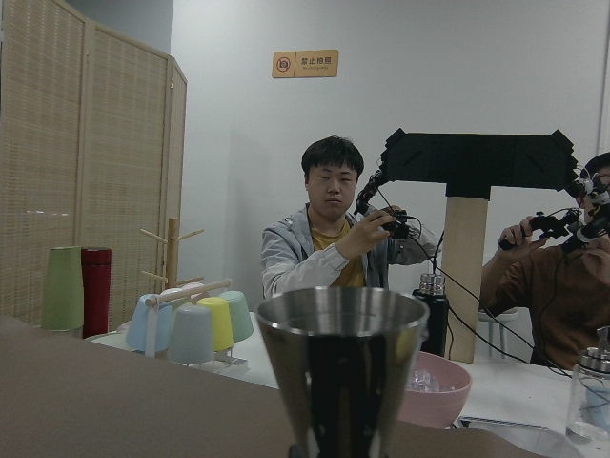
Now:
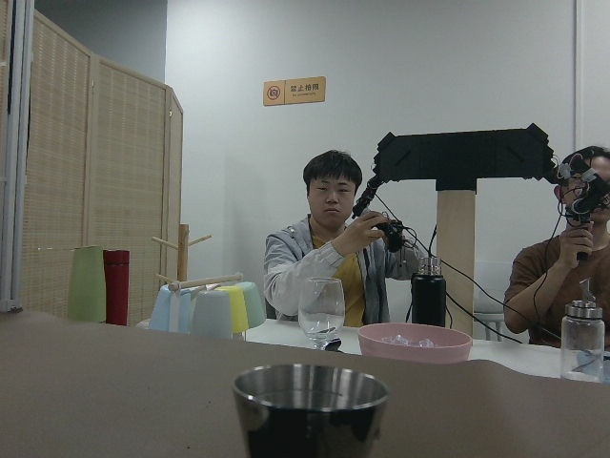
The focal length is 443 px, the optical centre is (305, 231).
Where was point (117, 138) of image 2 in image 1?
[114, 112]
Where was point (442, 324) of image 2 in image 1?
[443, 350]
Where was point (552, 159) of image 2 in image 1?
[575, 170]
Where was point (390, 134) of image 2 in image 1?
[400, 130]
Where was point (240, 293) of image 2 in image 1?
[225, 307]
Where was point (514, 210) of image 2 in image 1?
[527, 204]
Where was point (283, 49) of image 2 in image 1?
[296, 17]
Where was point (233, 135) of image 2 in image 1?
[239, 108]
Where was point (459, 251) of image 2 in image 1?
[466, 263]
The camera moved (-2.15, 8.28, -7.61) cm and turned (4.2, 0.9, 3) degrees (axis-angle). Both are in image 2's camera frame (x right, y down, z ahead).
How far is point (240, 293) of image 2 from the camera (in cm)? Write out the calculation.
In image 1: (225, 307)
Lens distortion: small
With the camera's turn undone = (225, 307) rotated by (-4.2, -0.9, -3) degrees = (221, 346)
Parallax in y = 346 - 293 = 53 px
Pixels from centre = 346 - 231 = 115 px
Depth = (focal length * move down - pixels from centre * move ahead) / parallax = (443 * 8.28 - 115 * (-7.61)) / 53 = (3668.04 - (-875.15)) / 53 = 4543.19 / 53 = 85.7 cm
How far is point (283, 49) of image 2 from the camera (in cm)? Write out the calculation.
In image 1: (296, 17)
Lens distortion: small
With the camera's turn undone = (296, 17) rotated by (-4.2, -0.9, -3) degrees = (279, 57)
Parallax in y = 57 - 49 = 8 px, too small to triangulate
Depth by eye ≈ 274.5 cm
